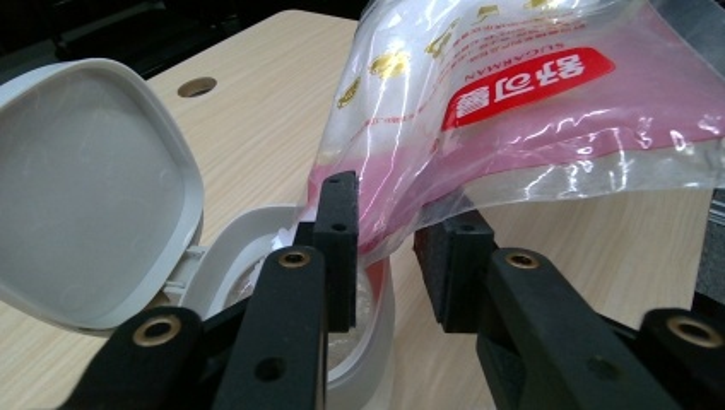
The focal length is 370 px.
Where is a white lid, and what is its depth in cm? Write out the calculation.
Position in the image: (101, 190)
Edges: (101, 60), (101, 328)
Size in pixels = 328 - 60 = 268 px
Actual size ≈ 8.4 cm
Distance from the camera = focal length * actual size / size in pixels = 370 * 8.4 / 268 = 11.6 cm
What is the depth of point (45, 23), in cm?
89.9
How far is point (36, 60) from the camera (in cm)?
120.6
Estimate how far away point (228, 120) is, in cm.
40.3
